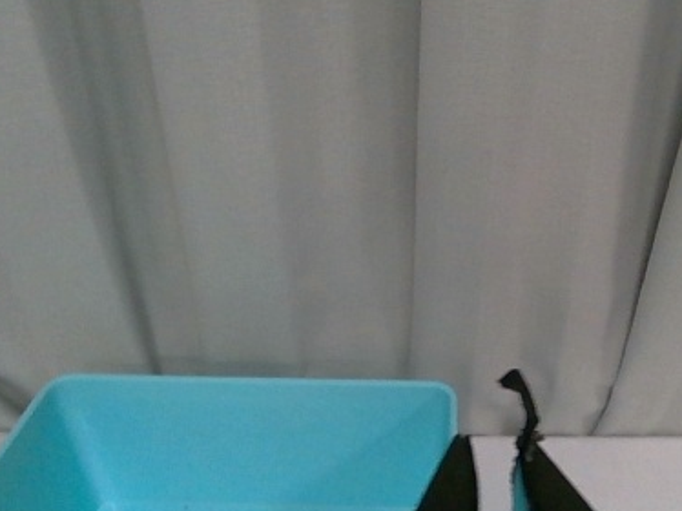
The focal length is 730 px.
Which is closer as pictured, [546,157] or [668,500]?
[546,157]

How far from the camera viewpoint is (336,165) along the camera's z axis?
388 mm

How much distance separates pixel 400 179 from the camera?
394mm

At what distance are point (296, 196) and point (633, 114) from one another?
7.10 inches

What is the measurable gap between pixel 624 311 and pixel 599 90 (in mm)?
148

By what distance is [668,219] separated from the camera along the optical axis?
1.242 ft

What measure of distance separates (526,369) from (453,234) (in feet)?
0.40

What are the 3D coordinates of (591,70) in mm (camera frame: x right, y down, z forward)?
(120, -88, 341)

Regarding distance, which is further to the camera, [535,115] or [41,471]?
[41,471]

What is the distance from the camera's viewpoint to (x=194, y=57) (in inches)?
13.93

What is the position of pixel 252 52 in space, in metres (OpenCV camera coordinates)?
(-0.041, -0.095, 0.351)

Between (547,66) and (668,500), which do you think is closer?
(547,66)

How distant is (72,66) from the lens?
1.203ft

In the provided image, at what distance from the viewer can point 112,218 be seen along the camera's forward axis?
416 millimetres

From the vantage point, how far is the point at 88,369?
0.48m

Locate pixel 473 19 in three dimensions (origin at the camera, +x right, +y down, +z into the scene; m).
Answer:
(0.060, -0.106, 0.326)

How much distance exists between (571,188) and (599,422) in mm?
203

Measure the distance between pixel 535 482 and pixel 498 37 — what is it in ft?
0.93

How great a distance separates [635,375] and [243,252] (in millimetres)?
260

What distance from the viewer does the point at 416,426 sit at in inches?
16.54

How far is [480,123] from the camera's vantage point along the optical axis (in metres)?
0.36
